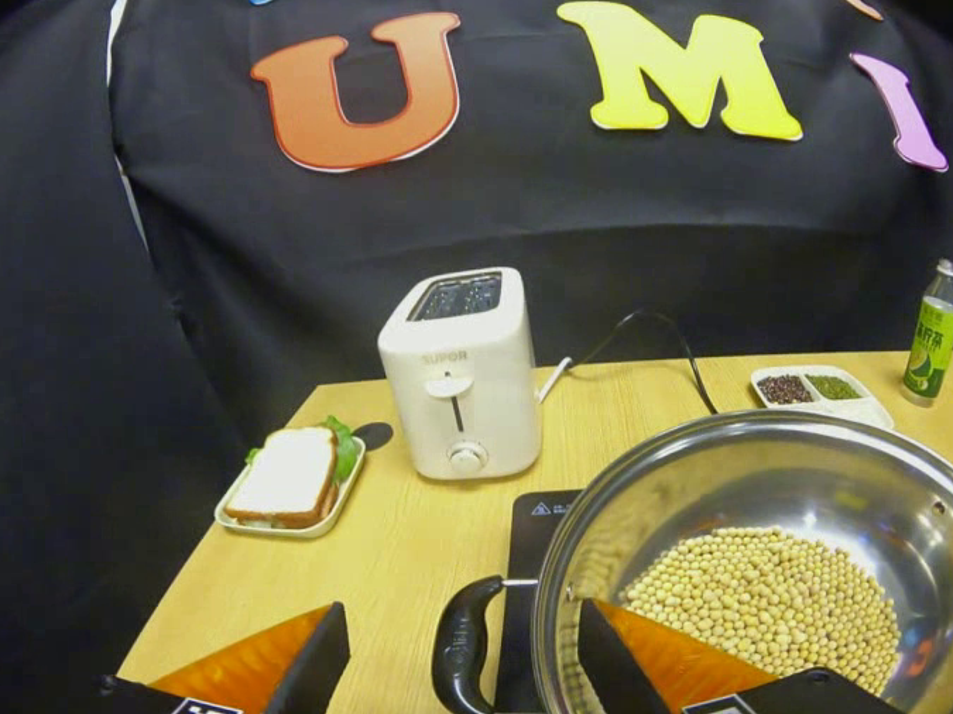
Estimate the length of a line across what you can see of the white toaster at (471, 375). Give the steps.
Physical size ≈ 11.6 cm
Edges: (389, 386), (535, 367)
Size in the image = √((535 - 389)² + (386 - 367)²) = 147 px
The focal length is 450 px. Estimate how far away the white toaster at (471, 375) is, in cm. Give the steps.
Distance = focal length × physical size / size in the image = 450 × 11.6 / 147 = 35.5 cm
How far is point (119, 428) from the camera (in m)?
0.51
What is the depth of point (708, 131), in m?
0.41
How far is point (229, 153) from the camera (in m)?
0.46
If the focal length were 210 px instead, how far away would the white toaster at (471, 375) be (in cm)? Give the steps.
Distance = focal length × physical size / size in the image = 210 × 11.6 / 147 = 16.6 cm
